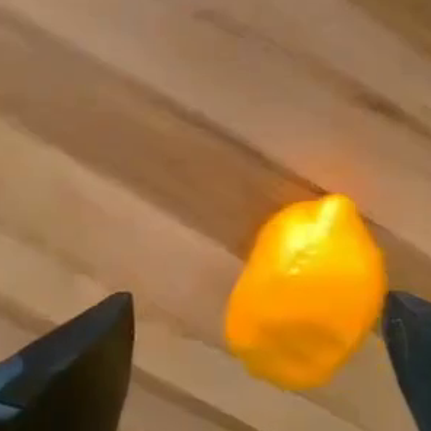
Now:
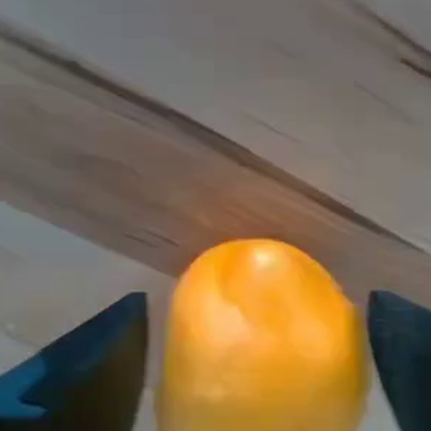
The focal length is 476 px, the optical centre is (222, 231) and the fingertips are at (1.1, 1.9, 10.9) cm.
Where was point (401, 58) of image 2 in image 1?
[353, 97]
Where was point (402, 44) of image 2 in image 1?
[354, 89]
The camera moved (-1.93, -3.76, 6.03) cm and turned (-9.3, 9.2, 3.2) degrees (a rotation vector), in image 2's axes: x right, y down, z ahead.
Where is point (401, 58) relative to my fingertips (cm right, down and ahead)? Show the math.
In image 1: (353, 97)
Lens distortion: small
Corrected for the turn = (353, 97) rotated by (9.3, -9.2, -3.2) degrees = (269, 9)
Parallax in x = 269 - 401 = -132 px
Pixels from centre = 269 - 222 = 47 px
Depth = (focal length * move right - pixels from centre * move ahead) / parallax = (476 * (-1.93) - 47 * 6.03) / (-132) = (-918.68 - 283.41) / (-132) = -1202.09 / (-132) = 9.1 cm
Right of the camera = (x - centre x) * depth / focal length = (401 - 222) * 9.1 / 476 = 3.4 cm
Down from the camera = (y - centre y) * depth / focal length = (58 - 231) * 9.1 / 476 = -3.3 cm
Offset = (right, down, depth) - fingertips = (3.4, -3.3, 9.1) - (1.1, 1.9, 10.9) = (2.3, -5.2, -1.8) cm
Would the fingertips close on that exact spot? no
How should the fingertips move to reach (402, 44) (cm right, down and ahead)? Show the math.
In image 1: (354, 89)
Lens distortion: small
Corrected for the turn = (354, 89) rotated by (9.3, -9.2, -3.2) degrees = (270, 0)
Parallax in x = 270 - 402 = -132 px
Pixels from centre = 270 - 222 = 48 px
Depth = (focal length * move right - pixels from centre * move ahead) / parallax = (476 * (-1.93) - 48 * 6.03) / (-132) = (-918.68 - 289.44) / (-132) = -1208.12 / (-132) = 9.2 cm
Right of the camera = (x - centre x) * depth / focal length = (402 - 222) * 9.2 / 476 = 3.5 cm
Down from the camera = (y - centre y) * depth / focal length = (44 - 231) * 9.2 / 476 = -3.6 cm
Offset = (right, down, depth) - fingertips = (3.5, -3.6, 9.2) - (1.1, 1.9, 10.9) = (2.4, -5.5, -1.7) cm
Would the fingertips close on that exact spot? no
